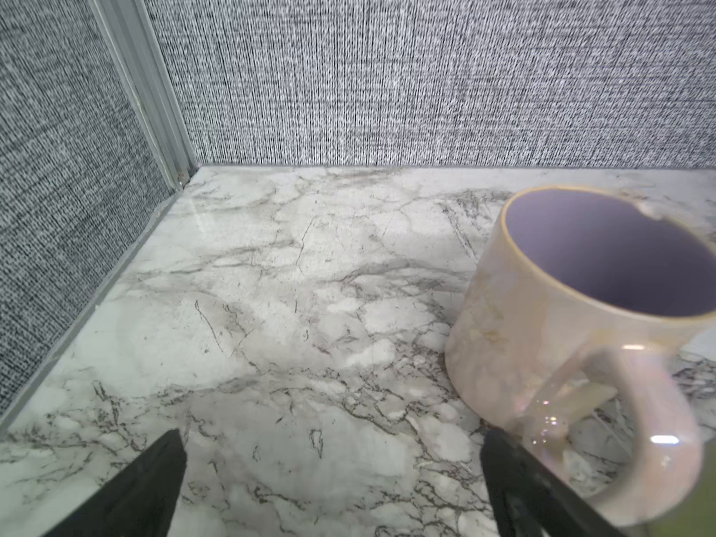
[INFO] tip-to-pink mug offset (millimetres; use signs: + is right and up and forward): [154, 7, 86]
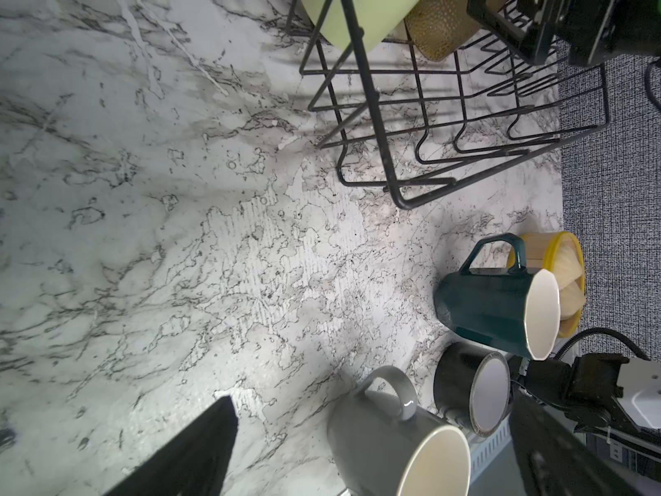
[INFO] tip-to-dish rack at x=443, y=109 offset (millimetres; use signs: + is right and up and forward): [96, 85, 323]
